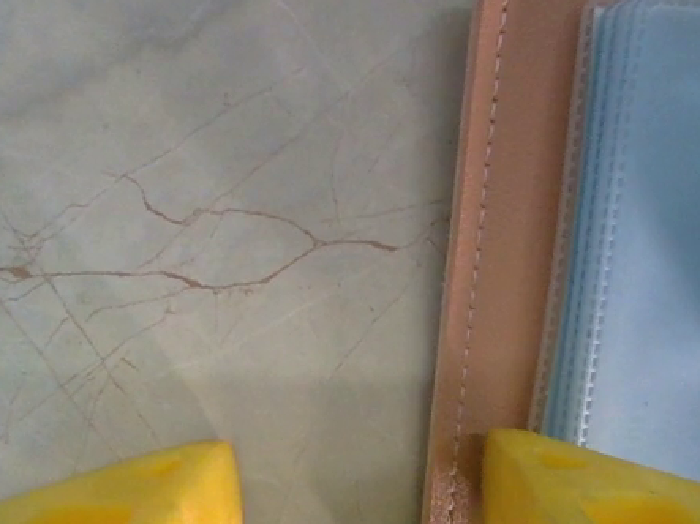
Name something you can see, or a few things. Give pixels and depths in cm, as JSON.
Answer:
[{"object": "card holder", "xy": [508, 164], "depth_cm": 8.8}, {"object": "counter", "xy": [90, 86], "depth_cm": 8.1}]

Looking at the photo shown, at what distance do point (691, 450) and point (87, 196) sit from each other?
97mm

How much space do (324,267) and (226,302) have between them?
0.049ft

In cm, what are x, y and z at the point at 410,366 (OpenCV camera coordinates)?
(0.9, 1.6, 9.6)

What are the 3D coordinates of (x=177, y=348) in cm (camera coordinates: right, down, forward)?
(-2.5, 1.2, 8.9)

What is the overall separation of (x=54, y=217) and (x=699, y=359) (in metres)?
0.10

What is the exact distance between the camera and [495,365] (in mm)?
94

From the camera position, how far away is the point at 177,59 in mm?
82

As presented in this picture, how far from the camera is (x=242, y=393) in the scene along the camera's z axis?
9.2 cm

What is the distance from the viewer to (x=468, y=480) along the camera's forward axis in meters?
0.10

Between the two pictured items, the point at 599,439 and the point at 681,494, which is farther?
the point at 599,439

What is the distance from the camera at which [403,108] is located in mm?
89

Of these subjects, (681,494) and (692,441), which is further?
(692,441)

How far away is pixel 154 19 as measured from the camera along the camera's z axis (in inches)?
3.18

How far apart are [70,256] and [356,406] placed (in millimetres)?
46

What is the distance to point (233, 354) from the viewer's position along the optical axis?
3.56 inches

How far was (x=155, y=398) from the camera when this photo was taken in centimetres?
9.0
